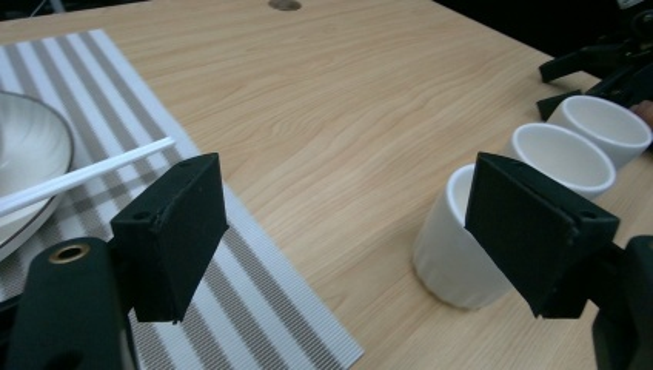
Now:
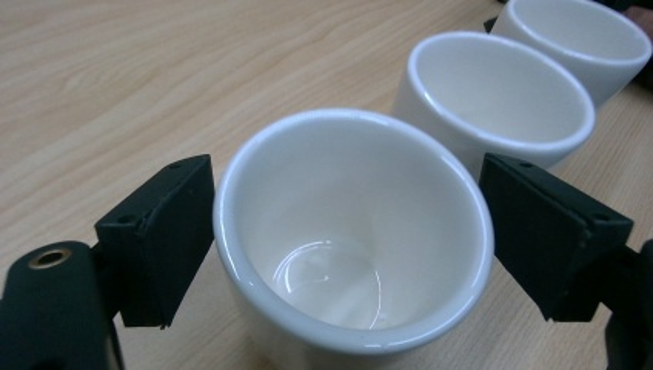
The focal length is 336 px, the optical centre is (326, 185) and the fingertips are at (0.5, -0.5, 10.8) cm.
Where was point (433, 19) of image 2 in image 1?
[498, 94]
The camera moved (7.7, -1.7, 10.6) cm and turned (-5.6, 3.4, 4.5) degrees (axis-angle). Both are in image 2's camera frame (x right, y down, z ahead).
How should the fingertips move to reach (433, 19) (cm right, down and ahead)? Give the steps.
In image 1: (498, 94)
Lens distortion: small
With the camera's turn undone = (498, 94) rotated by (5.6, -3.4, -4.5) degrees = (470, 48)
Disparity in x = 470 - 433 = 37 px
Pixels from centre = 470 - 326 = 144 px
Depth = (focal length · move right - pixels from centre · move ahead) / disparity = (336 · 7.7 - 144 · 10.6) / 37 = (2587.2 - 1526.4) / 37 = 1060.8 / 37 = 28.7 cm
Right of the camera ≈ 9.2 cm
Down from the camera ≈ -14.3 cm
From the fingertips = (right, down, depth) - fingertips = (9.2, -14.3, 28.7) - (0.5, -0.5, 10.8) = (8.7, -13.8, 17.9) cm
Between the fingers? no
